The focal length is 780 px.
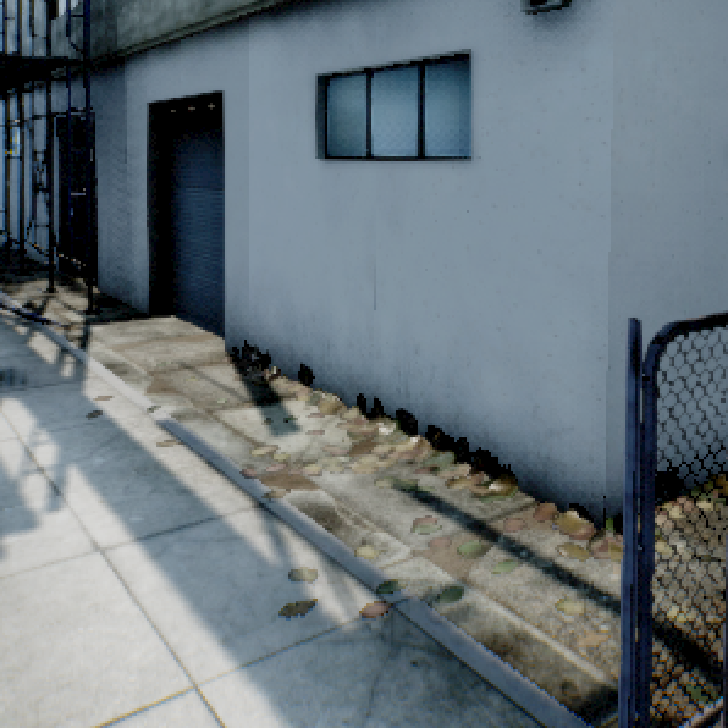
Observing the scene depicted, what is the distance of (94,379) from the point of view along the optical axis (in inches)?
426

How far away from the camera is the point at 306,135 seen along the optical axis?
9461 mm

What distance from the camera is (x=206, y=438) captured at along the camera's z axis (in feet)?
28.3

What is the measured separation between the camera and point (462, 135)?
7.31m

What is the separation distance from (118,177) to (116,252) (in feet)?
5.23

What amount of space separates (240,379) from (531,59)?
610cm

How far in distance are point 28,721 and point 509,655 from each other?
2623 mm

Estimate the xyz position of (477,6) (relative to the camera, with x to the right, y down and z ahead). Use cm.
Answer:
(104, -327, 662)

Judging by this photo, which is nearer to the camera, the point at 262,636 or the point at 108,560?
the point at 262,636

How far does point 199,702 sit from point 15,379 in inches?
288

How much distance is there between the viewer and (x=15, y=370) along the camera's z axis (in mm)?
11320

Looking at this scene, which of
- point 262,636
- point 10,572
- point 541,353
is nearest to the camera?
point 262,636

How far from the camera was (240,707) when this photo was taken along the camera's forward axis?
4.69 metres

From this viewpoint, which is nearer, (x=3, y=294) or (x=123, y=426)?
(x=123, y=426)

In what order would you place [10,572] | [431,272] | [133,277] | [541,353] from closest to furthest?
[10,572] → [541,353] → [431,272] → [133,277]

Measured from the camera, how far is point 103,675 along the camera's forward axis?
498 cm

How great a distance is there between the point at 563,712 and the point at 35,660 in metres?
3.01

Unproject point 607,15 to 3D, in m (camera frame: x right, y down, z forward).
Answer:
(1.87, -2.66, 5.50)

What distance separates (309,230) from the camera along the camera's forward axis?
9715mm

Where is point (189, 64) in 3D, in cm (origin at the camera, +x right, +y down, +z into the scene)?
(-287, -491, 1226)

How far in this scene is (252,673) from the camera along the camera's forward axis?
4958 mm

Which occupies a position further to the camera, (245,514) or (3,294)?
(3,294)

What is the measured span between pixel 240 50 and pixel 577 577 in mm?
8337
